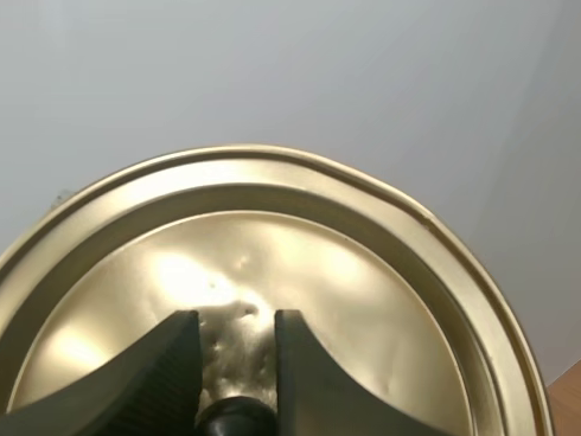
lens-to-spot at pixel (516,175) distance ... 55.8 cm
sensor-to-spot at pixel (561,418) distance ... 62.2 cm
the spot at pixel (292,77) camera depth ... 48.7 cm
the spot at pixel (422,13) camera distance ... 50.0 cm
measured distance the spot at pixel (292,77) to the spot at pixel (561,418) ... 56.7 cm
